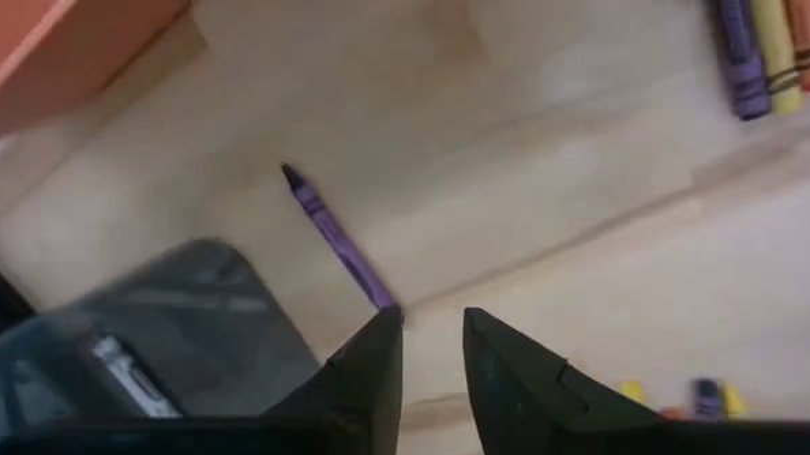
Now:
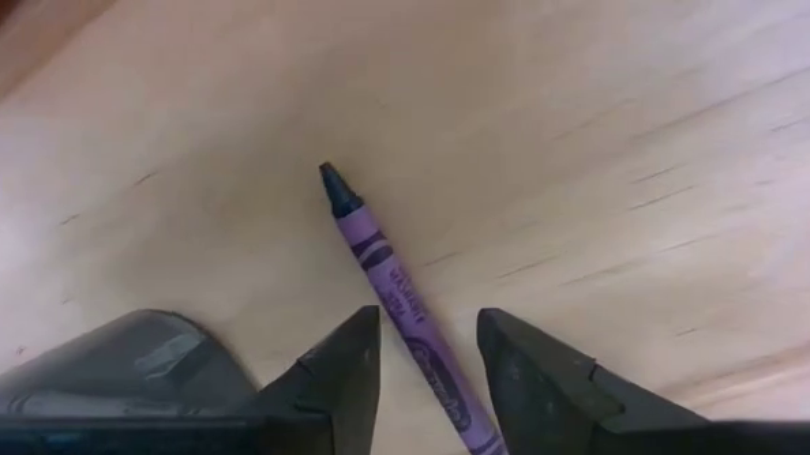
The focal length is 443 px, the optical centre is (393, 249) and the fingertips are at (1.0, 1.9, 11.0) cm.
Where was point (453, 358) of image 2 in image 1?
[367, 267]
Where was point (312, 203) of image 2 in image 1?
[281, 180]
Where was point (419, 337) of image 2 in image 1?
[344, 253]
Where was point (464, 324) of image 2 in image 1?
[372, 247]
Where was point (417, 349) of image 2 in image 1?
[344, 260]
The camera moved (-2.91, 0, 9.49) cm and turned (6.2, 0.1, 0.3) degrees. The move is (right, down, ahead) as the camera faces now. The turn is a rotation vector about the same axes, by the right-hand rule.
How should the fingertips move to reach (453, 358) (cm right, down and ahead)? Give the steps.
Match in image 1: (367, 267)
Lens distortion: small
Without the rotation = (367, 267) rotated by (-6.2, -0.1, -0.3) degrees = (366, 316)
Shift in x = 366 − 453 = -87 px
Pixels from centre = 366 − 393 = -27 px
Depth = (focal length × move right − pixels from centre × move ahead) / shift = (443 × (-2.91) − (-27) × 9.49) / (-87) = (-1289.13 − (-256.23)) / (-87) = -1032.9 / (-87) = 11.9 cm
Right of the camera = (x − centre x) × depth / focal length = (453 − 393) × 11.9 / 443 = 1.6 cm
Down from the camera = (y − centre y) × depth / focal length = (358 − 249) × 11.9 / 443 = 2.9 cm
From the fingertips = (right, down, depth) − fingertips = (1.6, 2.9, 11.9) − (1.0, 1.9, 11.0) = (0.6, 1.0, 0.9) cm
Between the fingers? maybe
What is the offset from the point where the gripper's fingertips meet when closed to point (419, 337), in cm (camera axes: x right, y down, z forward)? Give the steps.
Match in image 1: (344, 253)
Lens distortion: small
Without the rotation = (344, 253) rotated by (-6.2, -0.1, -0.3) degrees = (343, 301)
Shift in x = 343 − 419 = -76 px
Pixels from centre = 343 − 393 = -50 px
Depth = (focal length × move right − pixels from centre × move ahead) / shift = (443 × (-2.91) − (-50) × 9.49) / (-76) = (-1289.13 − (-474.5)) / (-76) = -814.63 / (-76) = 10.7 cm
Right of the camera = (x − centre x) × depth / focal length = (419 − 393) × 10.7 / 443 = 0.6 cm
Down from the camera = (y − centre y) × depth / focal length = (337 − 249) × 10.7 / 443 = 2.1 cm
From the fingertips = (right, down, depth) − fingertips = (0.6, 2.1, 10.7) − (1.0, 1.9, 11.0) = (-0.4, 0.2, -0.3) cm
Between the fingers? yes
